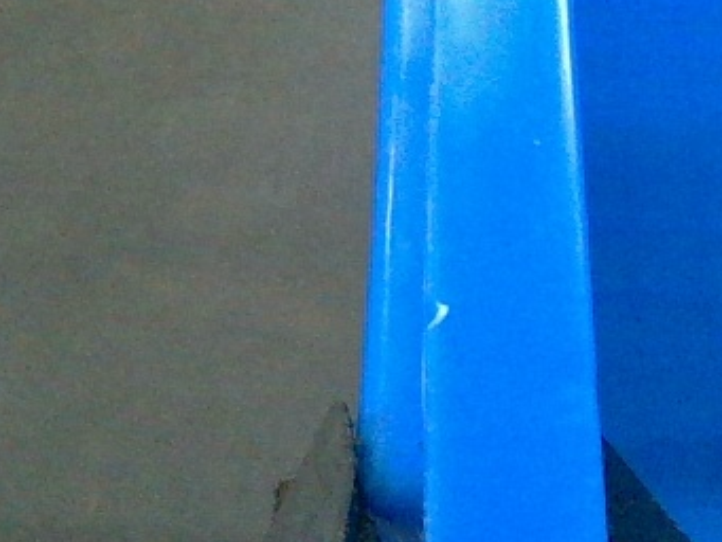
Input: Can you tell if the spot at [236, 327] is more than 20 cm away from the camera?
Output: yep
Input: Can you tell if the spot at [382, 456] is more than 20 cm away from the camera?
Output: nope
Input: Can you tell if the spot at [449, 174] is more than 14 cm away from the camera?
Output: nope
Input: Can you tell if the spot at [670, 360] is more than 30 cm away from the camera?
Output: nope
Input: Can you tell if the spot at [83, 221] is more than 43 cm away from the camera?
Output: yep
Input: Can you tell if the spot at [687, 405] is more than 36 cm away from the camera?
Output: nope
